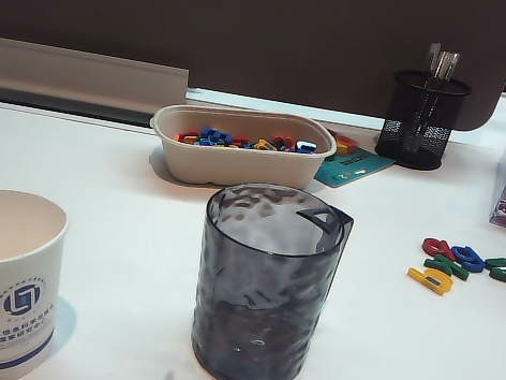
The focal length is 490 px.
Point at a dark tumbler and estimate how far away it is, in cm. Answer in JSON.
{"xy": [273, 240], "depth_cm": 31.2}
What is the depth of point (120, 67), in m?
0.651
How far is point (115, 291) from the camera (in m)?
0.337
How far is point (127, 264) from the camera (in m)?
0.363
